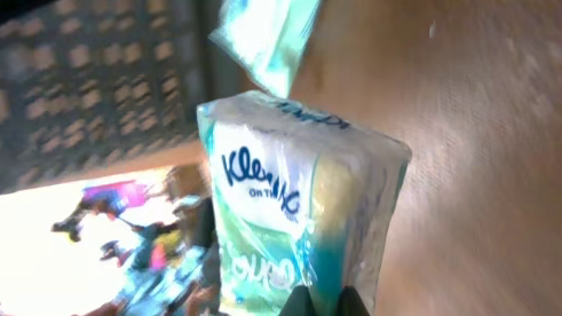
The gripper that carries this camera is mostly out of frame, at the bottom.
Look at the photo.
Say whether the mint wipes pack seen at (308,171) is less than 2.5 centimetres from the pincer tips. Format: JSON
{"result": false}
